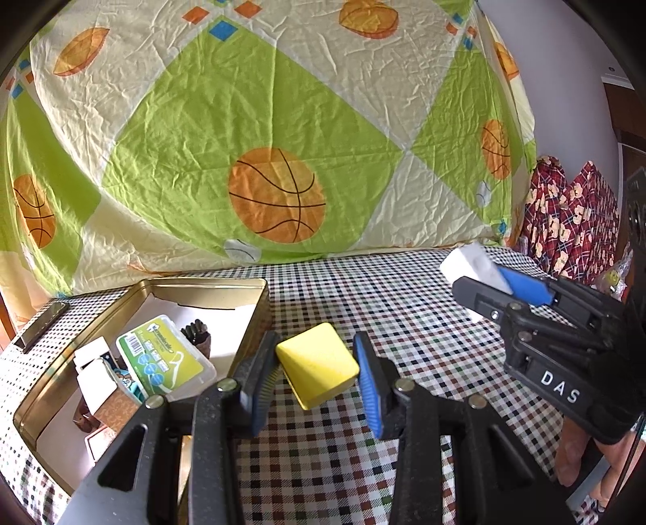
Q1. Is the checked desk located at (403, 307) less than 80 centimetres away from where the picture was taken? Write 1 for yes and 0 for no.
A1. 1

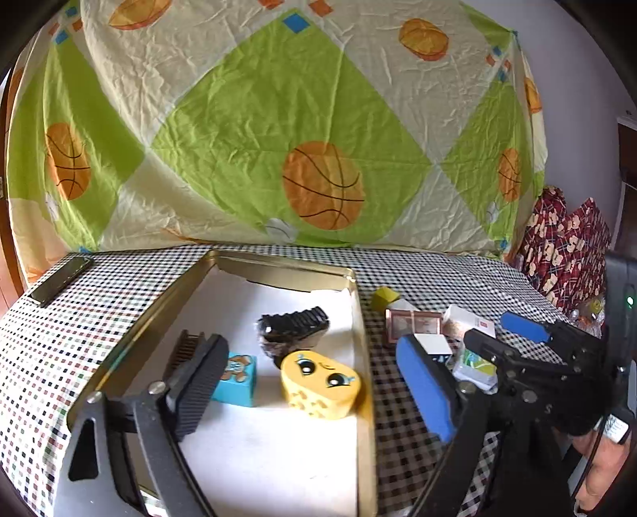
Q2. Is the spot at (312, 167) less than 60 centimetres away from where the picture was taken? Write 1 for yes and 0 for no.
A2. 1

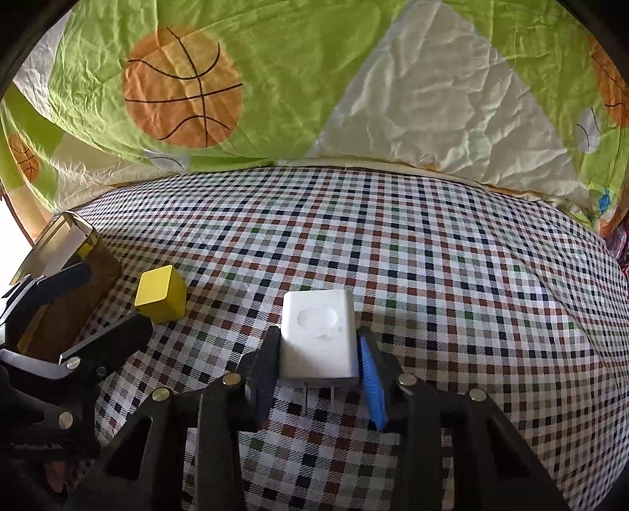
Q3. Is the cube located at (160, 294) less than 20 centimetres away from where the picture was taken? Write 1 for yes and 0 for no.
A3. 1

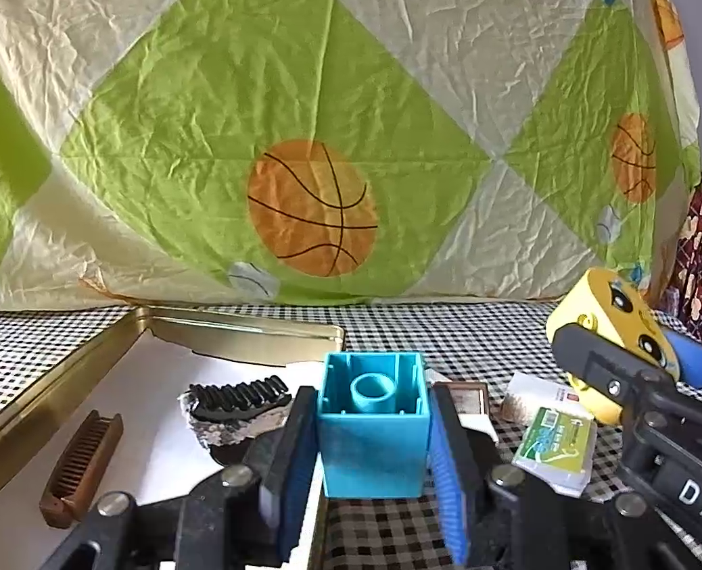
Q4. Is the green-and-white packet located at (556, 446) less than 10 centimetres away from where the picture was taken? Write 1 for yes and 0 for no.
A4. 0

